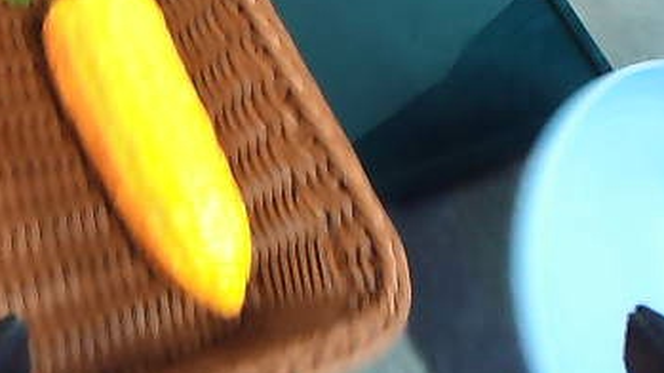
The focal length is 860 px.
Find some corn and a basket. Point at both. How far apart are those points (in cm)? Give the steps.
Corn: at (149, 136), depth ~ 31.4 cm
Basket: at (316, 221), depth ~ 33.9 cm
Difference in the image plane ~ 6.9 cm
Depth difference = 33.9 - 31.4 = 2.5 cm
Distance = sqrt(difference in the image plane**2 + depth difference**2) = sqrt(6.9**2 + 2.5**2) = 7.3 cm
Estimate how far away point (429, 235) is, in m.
0.414
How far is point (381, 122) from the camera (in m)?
0.437
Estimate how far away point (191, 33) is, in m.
0.373
